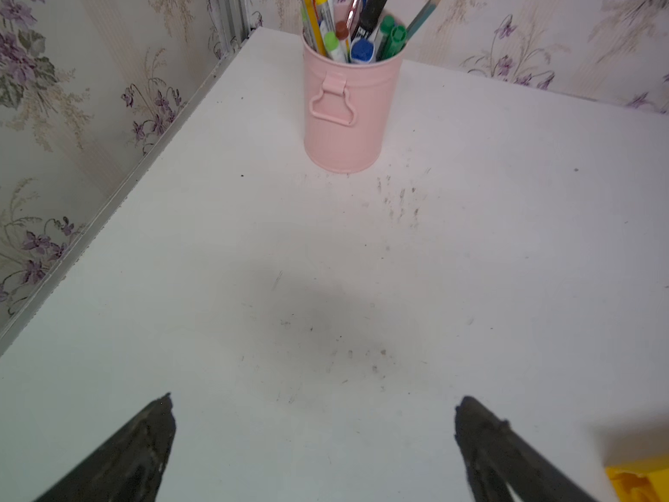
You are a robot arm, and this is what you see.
the surface at <320, 333> distance from lens: 248 millimeters
the surface at <314, 226> distance from lens: 296 millimeters
the surface at <31, 387> distance from lens: 212 millimeters
the surface at <535, 144> distance from lens: 373 millimeters
the surface at <425, 405> distance from lens: 229 millimeters
